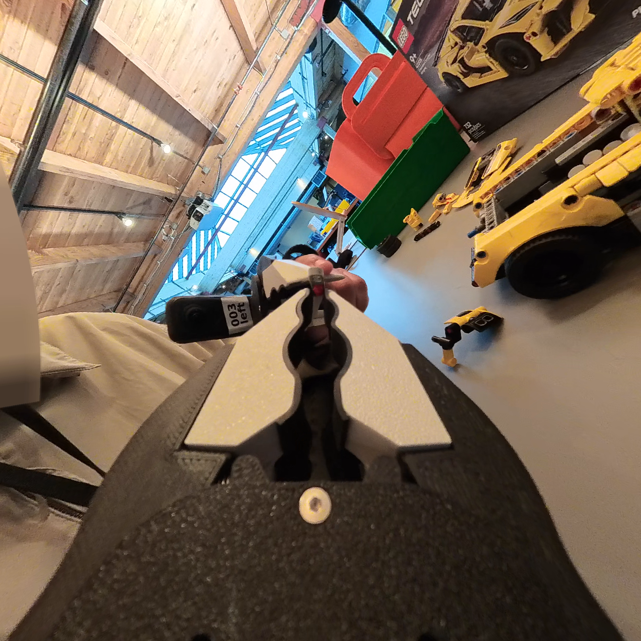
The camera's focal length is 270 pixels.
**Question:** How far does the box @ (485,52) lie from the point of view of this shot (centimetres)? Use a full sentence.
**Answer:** The box @ (485,52) is at a depth of 40.2 cm.

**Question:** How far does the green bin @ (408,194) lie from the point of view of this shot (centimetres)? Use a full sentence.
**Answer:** The green bin @ (408,194) is at a depth of 58.8 cm.

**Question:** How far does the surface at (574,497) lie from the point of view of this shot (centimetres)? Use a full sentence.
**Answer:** The surface at (574,497) is at a depth of 10.6 cm.

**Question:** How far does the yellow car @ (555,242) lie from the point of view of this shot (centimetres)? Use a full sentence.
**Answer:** The yellow car @ (555,242) is at a depth of 14.7 cm.

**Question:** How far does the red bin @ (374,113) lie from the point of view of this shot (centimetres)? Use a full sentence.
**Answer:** The red bin @ (374,113) is at a depth of 71.6 cm.

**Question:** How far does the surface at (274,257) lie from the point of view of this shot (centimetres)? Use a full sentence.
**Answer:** The surface at (274,257) is at a depth of 22.3 cm.

